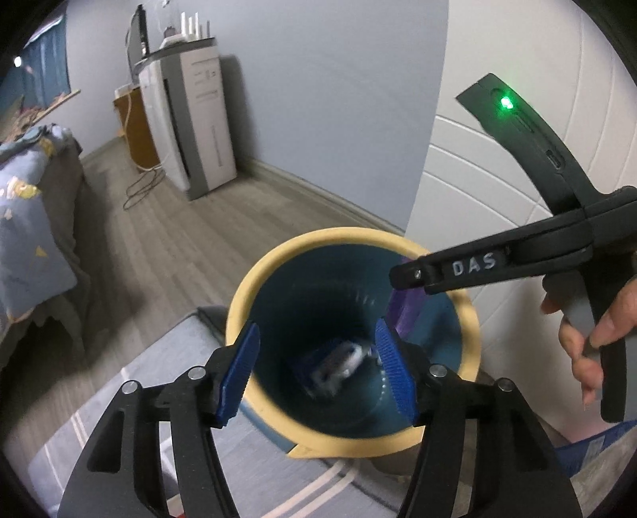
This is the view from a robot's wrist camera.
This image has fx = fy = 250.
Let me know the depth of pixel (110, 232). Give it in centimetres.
about 73.4 centimetres
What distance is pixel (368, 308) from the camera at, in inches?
about 15.8 inches
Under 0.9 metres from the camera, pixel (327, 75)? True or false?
true
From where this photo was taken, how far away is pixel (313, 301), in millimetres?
about 366 millimetres
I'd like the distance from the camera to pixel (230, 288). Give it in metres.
about 0.572 metres
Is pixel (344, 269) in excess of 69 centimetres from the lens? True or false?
false
